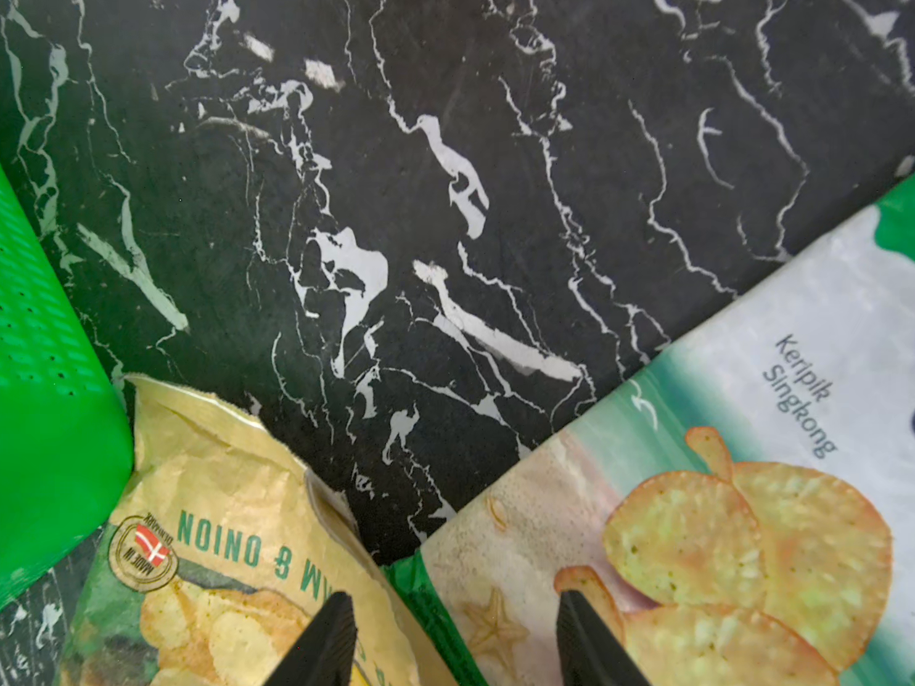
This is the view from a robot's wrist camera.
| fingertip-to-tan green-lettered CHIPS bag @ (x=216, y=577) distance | 108 mm. |
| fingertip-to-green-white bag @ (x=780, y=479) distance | 105 mm. |
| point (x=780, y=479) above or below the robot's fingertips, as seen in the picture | Above. |
